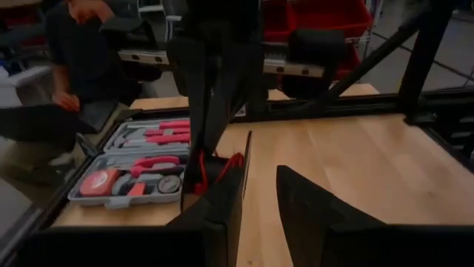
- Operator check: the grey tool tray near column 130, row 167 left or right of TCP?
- left
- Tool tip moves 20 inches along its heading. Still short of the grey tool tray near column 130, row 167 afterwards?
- no
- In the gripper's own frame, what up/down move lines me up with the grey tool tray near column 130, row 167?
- 6.5 inches down
